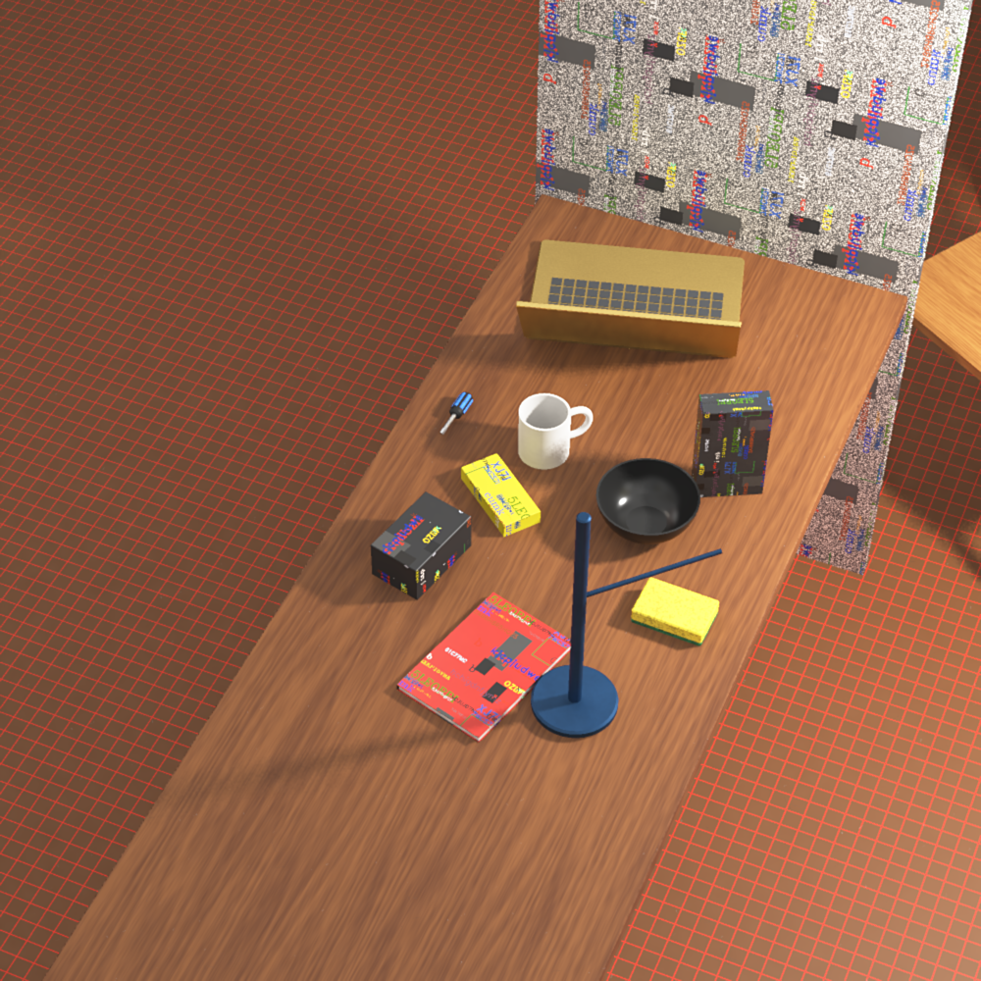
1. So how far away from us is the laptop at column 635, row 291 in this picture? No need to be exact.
3.6 m
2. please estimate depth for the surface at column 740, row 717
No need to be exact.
3.8 m
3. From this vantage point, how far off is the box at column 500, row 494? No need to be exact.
3.3 m
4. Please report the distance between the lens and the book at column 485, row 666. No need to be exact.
3.1 m
